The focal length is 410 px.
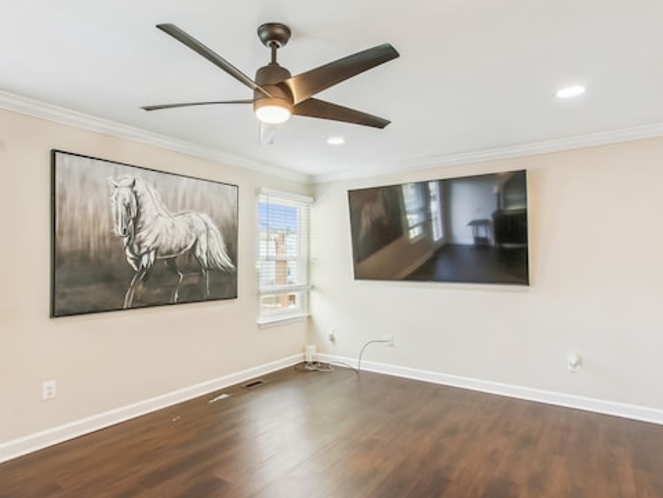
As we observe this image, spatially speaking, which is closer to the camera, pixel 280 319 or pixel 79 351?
pixel 79 351

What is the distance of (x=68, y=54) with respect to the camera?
2.17 meters

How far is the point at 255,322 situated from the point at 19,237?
94.0 inches

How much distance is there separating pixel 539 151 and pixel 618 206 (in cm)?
81

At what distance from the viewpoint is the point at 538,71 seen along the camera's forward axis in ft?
7.98

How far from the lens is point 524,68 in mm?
2398

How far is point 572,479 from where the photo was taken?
8.16 ft

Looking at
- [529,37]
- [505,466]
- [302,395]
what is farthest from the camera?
[302,395]

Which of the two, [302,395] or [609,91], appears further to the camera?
[302,395]

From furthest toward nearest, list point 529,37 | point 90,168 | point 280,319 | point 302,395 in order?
point 280,319 → point 302,395 → point 90,168 → point 529,37

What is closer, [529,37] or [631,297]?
[529,37]

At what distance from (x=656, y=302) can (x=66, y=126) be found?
483 centimetres

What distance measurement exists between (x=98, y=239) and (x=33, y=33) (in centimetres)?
155

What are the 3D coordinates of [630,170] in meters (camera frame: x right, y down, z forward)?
(2.51, -0.65, 3.53)

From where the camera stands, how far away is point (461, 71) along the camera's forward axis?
7.95 ft

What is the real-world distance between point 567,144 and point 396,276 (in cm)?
207

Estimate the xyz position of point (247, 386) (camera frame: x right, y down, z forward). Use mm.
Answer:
(-867, 1419, 4141)

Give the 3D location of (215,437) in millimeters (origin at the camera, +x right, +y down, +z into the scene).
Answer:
(-859, 1399, 2965)

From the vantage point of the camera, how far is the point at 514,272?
13.0 ft

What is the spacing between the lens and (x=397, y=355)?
4683 millimetres

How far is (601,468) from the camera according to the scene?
2.63m

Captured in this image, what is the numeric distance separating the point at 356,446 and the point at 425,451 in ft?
1.56

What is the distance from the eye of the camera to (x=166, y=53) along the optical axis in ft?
7.06
